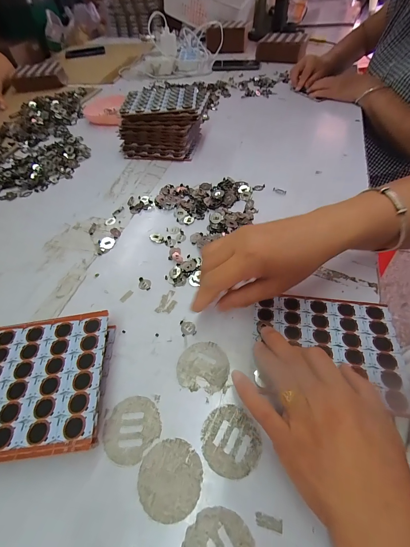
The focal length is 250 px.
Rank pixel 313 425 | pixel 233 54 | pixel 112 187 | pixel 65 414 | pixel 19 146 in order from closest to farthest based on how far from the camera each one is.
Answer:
pixel 313 425 → pixel 65 414 → pixel 112 187 → pixel 19 146 → pixel 233 54

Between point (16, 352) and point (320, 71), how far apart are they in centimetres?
93.4

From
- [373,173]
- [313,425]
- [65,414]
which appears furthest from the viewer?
[373,173]

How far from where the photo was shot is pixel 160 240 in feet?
1.251

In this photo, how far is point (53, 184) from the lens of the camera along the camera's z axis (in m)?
0.501

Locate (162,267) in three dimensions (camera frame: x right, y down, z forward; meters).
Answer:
(-0.059, -0.008, 0.349)

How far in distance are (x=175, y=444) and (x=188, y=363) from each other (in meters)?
0.072

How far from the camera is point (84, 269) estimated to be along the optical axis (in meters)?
0.363

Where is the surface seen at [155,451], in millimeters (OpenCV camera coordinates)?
(-44, 159, 224)

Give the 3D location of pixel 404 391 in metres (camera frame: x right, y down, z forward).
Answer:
(0.187, 0.111, 0.236)

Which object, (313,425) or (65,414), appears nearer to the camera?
(313,425)

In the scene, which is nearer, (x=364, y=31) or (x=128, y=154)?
(x=128, y=154)

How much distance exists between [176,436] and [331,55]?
100.2 centimetres

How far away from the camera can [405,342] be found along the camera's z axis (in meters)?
1.031

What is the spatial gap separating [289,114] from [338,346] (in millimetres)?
628

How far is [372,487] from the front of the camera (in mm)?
162

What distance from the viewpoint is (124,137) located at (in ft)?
1.734

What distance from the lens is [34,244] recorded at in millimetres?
402

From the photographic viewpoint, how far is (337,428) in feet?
0.609

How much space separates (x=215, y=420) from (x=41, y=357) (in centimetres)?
18.0

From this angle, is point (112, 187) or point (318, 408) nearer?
point (318, 408)

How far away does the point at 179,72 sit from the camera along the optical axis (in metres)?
0.882

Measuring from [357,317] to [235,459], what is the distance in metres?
0.197
